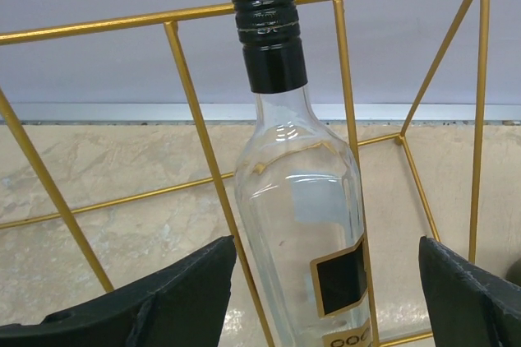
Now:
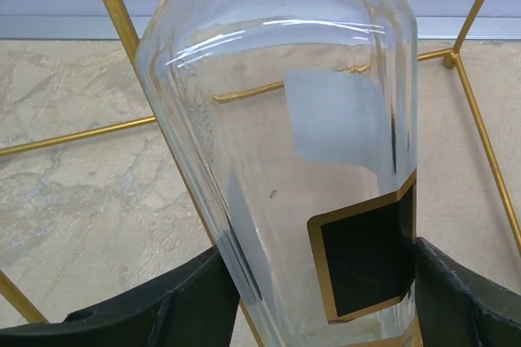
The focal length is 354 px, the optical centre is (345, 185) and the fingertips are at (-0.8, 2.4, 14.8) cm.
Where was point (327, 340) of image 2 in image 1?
[318, 331]
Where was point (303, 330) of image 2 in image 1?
[305, 326]
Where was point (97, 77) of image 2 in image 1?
[141, 153]
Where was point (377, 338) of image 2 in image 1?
[347, 328]
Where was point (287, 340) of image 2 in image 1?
[293, 332]
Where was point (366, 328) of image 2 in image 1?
[340, 322]
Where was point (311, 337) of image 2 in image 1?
[309, 330]
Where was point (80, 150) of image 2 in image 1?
[130, 207]
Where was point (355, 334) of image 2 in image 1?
[334, 326]
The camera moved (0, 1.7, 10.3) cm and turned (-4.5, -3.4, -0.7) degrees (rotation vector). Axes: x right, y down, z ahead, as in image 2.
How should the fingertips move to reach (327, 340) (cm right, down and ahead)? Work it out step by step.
In image 1: (318, 331)
Lens distortion: small
Without the rotation = (318, 331) rotated by (4.5, 3.4, 0.7) degrees = (338, 299)
Disparity in y = 299 − 340 = -41 px
Pixels from centre = 299 − 185 = 114 px
Depth = (focal length × move down − pixels from centre × move ahead) / disparity = (354 × 1.7 − 114 × 10.3) / (-41) = (601.8 − 1174.2) / (-41) = -572.4 / (-41) = 14.0 cm
Right of the camera = (x − centre x) × depth / focal length = (327 − 345) × 14.0 / 354 = -0.7 cm
Down from the camera = (y − centre y) × depth / focal length = (340 − 185) × 14.0 / 354 = 6.1 cm
Offset = (right, down, depth) − fingertips = (-0.7, 6.1, 14.0) − (-0.8, 2.4, 14.8) = (0.1, 3.7, -0.8) cm
Between the fingers? maybe
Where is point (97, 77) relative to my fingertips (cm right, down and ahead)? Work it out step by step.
In image 1: (141, 153)
Lens distortion: small
Without the rotation = (141, 153) rotated by (4.5, 3.4, 0.7) degrees = (167, 124)
Disparity in x = 167 − 97 = 70 px
Pixels from centre = 167 − 345 = -178 px
Depth = (focal length × move right − pixels from centre × move ahead) / disparity = (354 × 0 − (-178) × 10.3) / 70 = (0 − (-1833.4)) / 70 = 1833.4 / 70 = 26.2 cm
Right of the camera ≈ -18.7 cm
Down from the camera ≈ -8.1 cm
Offset = (right, down, depth) − fingertips = (-18.7, -8.1, 26.2) − (-0.8, 2.4, 14.8) = (-17.9, -10.5, 11.4) cm
Between the fingers? no
